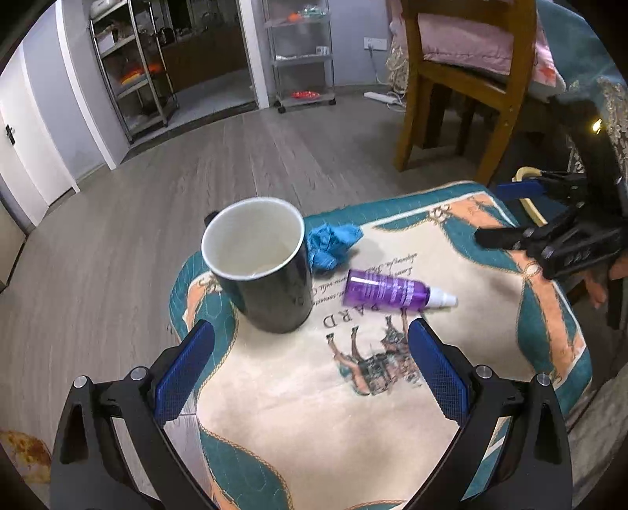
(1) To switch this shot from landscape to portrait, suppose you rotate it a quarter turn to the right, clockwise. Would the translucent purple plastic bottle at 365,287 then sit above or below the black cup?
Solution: below
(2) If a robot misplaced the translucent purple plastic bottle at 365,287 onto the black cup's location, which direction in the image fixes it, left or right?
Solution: right
